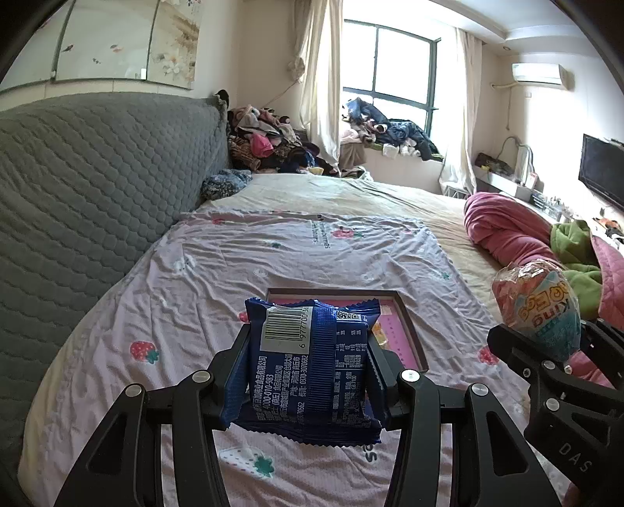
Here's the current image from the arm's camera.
For this image, determine the depth of the blue packet at (309, 366). Report lengths in inches. A rough figure will do. Just the number.
4
Estimate, in the real 3D scene, the distance from the bed at (156, 292) to the point at (227, 344). Report lengths in inches. A rough figure will do. Just the number.
10
Not the pixel distance, the real one: how far is the shallow dark-rimmed tray at (409, 332) from the blue packet at (309, 366) (inches)? A rough figure will do. Just the number.
17
Tell me if the bed at (156, 292) is nearer to the camera than 10 inches.
Nope
Depth reading at the shallow dark-rimmed tray at (409, 332) (inches)? A rough figure will do. Just the number.
18
Next: the point at (227, 344) or the point at (329, 231), which is closer to the camera?
point at (227, 344)
If I'm looking through this camera, how far away is the point at (290, 245) (inches)? A rough figure will do. Just the number.
28
Please verify whether the lens is less than 7 inches from the point at (256, 334).
Yep
